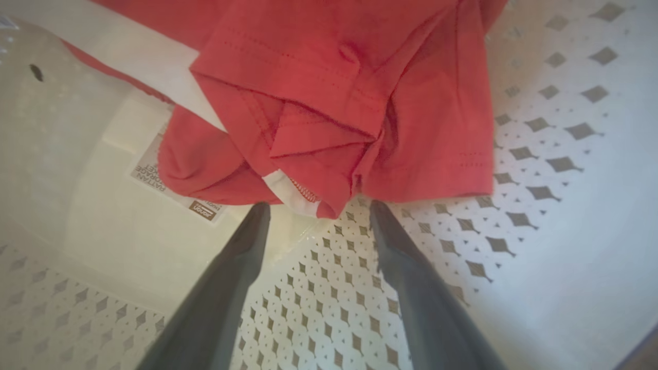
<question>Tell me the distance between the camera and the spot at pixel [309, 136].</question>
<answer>Looks like 0.117 m.</answer>
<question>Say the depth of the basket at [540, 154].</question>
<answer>About 0.096 m.</answer>
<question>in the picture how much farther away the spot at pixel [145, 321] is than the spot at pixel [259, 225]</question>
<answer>0.067 m.</answer>
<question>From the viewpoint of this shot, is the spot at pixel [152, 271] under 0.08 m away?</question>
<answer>No.</answer>
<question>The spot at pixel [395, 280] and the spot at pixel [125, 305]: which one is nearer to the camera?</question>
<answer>That's the spot at pixel [395, 280].</answer>
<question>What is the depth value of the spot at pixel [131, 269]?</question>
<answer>It's roughly 0.163 m from the lens.</answer>
